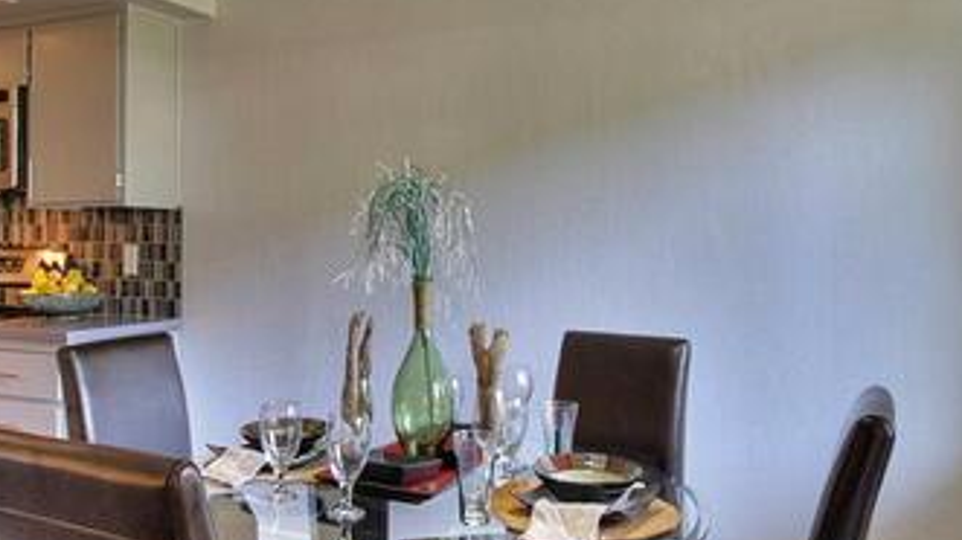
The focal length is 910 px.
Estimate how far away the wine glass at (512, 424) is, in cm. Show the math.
Edges: (515, 366), (512, 476)
Actual size ≈ 23.1 cm
Apparent size = √((515 − 512)² + (476 − 366)²) = 110 px
Distance from the camera = focal length × actual size / apparent size = 910 × 23.1 / 110 = 191.1 cm
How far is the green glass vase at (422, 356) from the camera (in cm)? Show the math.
Edges: (422, 276), (422, 456)
Actual size ≈ 39.0 cm
Apparent size = 456 − 276 = 180 px
Distance from the camera = focal length × actual size / apparent size = 910 × 39.0 / 180 = 197.2 cm
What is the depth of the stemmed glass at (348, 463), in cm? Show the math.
Edges: (342, 417), (342, 523)
Actual size ≈ 19.7 cm
Apparent size = 523 − 417 = 106 px
Distance from the camera = focal length × actual size / apparent size = 910 × 19.7 / 106 = 169.1 cm
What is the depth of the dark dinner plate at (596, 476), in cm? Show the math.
Edges: (535, 474), (645, 474)
Actual size ≈ 22.2 cm
Apparent size = 645 − 535 = 110 px
Distance from the camera = focal length × actual size / apparent size = 910 × 22.2 / 110 = 183.7 cm
